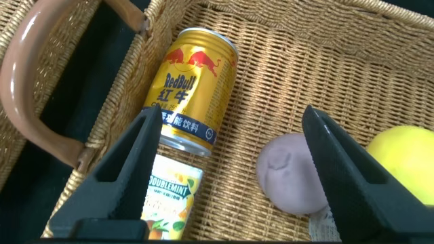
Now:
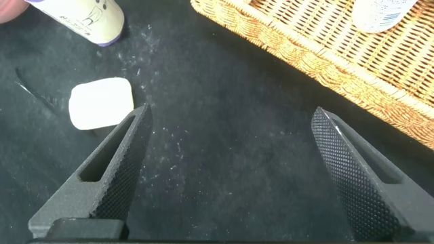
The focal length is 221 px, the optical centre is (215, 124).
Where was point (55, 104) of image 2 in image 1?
out of view
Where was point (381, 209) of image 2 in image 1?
on the gripper
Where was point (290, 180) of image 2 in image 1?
out of view
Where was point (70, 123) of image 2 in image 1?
out of view
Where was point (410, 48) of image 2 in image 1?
out of view
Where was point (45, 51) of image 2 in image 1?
out of view
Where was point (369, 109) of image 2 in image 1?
out of view
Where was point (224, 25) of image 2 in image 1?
out of view
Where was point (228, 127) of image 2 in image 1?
out of view
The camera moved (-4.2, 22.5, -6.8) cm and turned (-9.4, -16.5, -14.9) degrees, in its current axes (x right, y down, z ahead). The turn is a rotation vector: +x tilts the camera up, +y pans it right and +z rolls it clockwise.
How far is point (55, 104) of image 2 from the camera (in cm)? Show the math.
In image 1: out of view, so can't triangulate
Estimated depth: about 32.0 cm
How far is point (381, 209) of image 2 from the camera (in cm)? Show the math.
In image 1: it moves with the camera, so can't triangulate
Estimated depth: about 7.0 cm
